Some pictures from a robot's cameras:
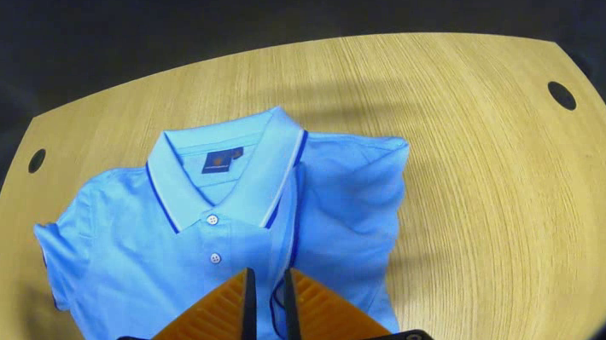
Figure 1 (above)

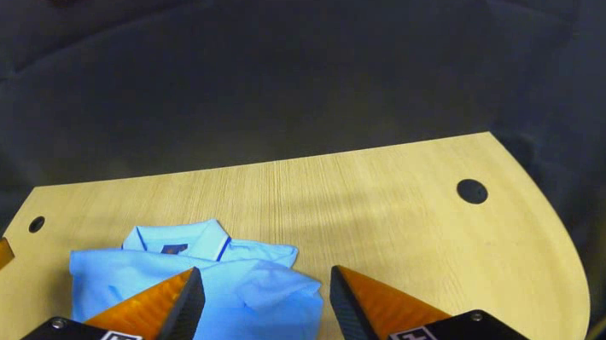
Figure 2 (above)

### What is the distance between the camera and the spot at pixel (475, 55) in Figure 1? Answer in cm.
approx. 27.7 centimeters

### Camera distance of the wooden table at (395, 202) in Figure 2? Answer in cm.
approx. 36.3 centimeters

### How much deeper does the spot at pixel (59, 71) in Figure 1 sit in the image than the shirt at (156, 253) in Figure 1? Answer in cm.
approx. 4.3 centimeters

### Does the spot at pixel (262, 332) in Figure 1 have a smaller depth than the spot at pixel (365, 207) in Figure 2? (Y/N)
Y

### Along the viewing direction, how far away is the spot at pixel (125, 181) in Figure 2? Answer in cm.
approx. 44.3 centimeters

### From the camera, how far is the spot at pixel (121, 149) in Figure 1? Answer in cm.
approx. 27.2 centimeters

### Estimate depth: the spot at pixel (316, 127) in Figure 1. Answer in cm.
approx. 25.5 centimeters

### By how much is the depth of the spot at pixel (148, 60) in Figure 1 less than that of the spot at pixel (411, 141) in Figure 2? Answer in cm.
14.4 centimeters

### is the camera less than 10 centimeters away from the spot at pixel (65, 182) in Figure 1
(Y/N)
N

